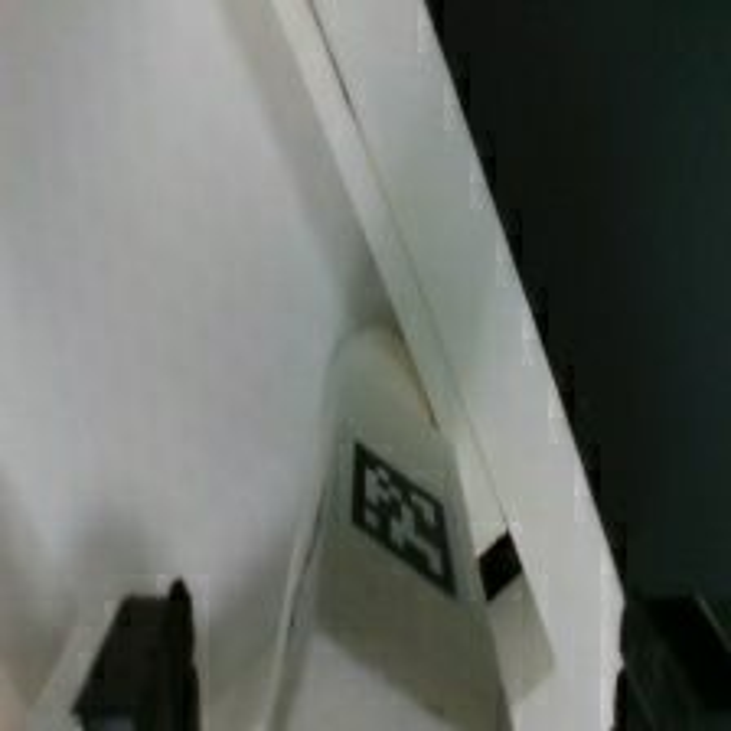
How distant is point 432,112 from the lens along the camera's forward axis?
11.7cm

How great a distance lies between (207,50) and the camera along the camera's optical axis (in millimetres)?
141

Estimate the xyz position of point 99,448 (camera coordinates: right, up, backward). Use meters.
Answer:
(-0.085, -0.016, -0.162)

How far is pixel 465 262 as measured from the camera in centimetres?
12.3

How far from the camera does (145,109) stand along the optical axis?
0.14 m

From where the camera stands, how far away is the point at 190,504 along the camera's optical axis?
0.17m

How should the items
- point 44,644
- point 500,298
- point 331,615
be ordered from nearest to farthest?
1. point 331,615
2. point 500,298
3. point 44,644

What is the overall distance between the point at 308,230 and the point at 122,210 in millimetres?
53

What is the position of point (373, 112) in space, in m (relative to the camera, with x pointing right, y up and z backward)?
(0.001, 0.032, -0.117)

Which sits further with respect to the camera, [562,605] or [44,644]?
[44,644]

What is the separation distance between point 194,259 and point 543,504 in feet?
0.34

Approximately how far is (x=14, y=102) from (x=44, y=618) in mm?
94

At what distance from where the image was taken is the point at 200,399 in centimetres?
15.9

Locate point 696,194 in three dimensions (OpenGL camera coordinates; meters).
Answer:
(0.093, 0.027, -0.148)

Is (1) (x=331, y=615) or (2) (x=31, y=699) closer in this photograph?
(1) (x=331, y=615)

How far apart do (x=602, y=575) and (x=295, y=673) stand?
100 millimetres

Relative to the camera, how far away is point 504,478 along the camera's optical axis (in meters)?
0.13

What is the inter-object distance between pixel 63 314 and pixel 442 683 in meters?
0.14

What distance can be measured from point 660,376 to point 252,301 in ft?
0.41

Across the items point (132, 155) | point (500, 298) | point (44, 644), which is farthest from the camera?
point (44, 644)

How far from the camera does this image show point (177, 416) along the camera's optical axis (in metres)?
0.16

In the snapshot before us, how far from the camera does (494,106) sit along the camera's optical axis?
0.14m

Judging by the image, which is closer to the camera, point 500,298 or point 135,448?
point 500,298
